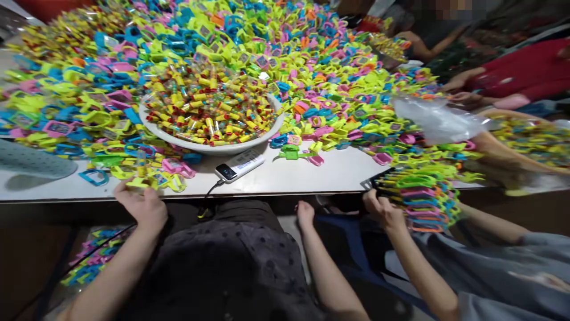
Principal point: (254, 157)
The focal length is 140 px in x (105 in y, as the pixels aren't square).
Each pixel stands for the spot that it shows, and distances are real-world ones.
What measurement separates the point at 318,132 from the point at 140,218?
0.573m

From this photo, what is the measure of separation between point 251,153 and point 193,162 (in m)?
0.170

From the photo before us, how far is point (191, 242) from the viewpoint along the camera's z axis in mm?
318

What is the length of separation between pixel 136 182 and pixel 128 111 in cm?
25.0

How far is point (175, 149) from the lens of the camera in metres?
0.395

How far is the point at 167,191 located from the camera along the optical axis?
14.16 inches

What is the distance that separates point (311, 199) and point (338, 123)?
0.756m

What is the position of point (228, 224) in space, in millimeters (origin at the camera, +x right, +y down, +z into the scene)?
(-72, 243, 381)

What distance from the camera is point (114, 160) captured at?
33.6 centimetres

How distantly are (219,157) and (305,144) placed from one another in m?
0.320

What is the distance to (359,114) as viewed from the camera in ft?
1.624

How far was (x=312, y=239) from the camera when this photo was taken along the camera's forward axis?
390 millimetres

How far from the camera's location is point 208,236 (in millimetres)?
342

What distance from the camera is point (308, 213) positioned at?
0.458 meters

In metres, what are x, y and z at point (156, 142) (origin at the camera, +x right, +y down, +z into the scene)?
(-0.288, -0.059, 0.405)

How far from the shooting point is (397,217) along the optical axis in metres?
0.372

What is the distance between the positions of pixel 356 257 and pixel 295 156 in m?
0.669

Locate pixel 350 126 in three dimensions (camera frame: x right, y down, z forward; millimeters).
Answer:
(331, -147, 478)
